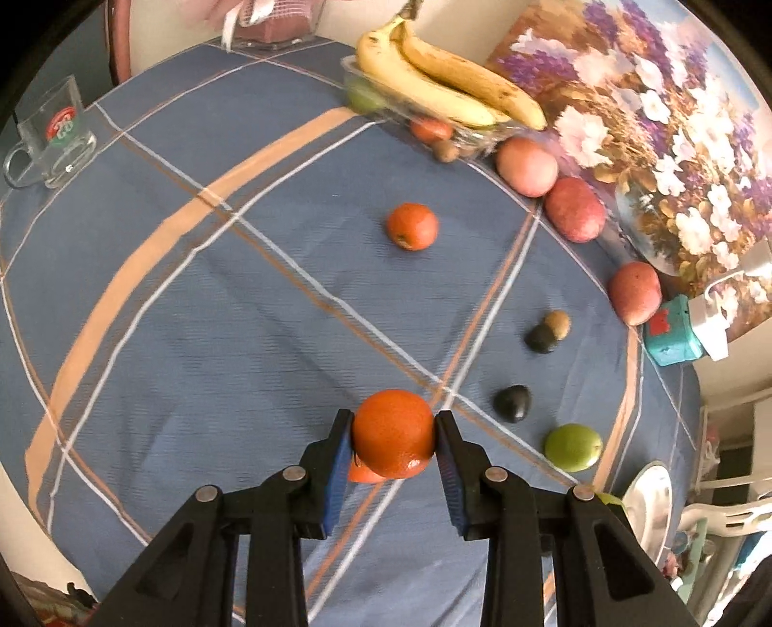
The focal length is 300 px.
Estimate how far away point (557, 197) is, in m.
0.270
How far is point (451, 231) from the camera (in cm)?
23.7
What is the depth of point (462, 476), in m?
0.075
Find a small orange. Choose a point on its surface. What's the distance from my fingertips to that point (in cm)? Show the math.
Where the fingertips would meet: pixel (389, 415), depth ≈ 13.1 cm
Small orange: pixel (392, 432), depth ≈ 9.9 cm
Ahead = object depth - fingertip depth = 9.9 - 13.1 = -3.2 cm
Right of the fingertips ≈ 0.1 cm
Down from the fingertips ≈ -0.2 cm
Straight-line distance = sqrt(ahead^2 + right^2 + down^2) = sqrt((-3.2)^2 + 0.1^2 + (-0.2)^2) = 3.2 cm
